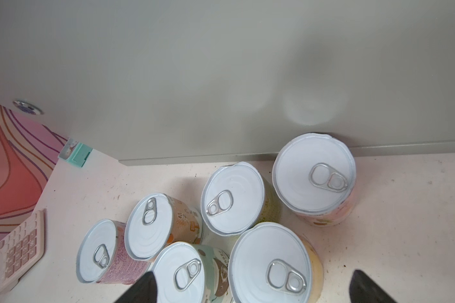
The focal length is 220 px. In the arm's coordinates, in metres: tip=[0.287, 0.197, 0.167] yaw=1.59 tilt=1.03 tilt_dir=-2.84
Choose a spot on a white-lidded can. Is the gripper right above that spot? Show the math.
White-lidded can: pixel (314, 168)
Going straight down, the gripper lands at: (299, 283)
Offset right in the image ≈ 0.026 m
Offset up in the image ≈ 0.088 m
Image right, in the arm's axes = (cos(yaw), sin(yaw)) = (cos(1.59), sin(1.59)) = (-0.019, 1.000)
Image up, in the arm's axes = (-sin(yaw), cos(yaw)) = (-1.000, -0.019)
Move = offset right × image right + offset up × image up = 0.026 × (-0.019, 1.000) + 0.088 × (-1.000, -0.019) = (-0.088, 0.024) m
New position = tip + move = (0.287, 0.197) + (-0.088, 0.024) = (0.199, 0.221) m
Length of the move = √((-0.088)² + 0.024²) = 0.091 m
Lined up (within 0.02 m)? 0.091 ≥ 0.02, so no
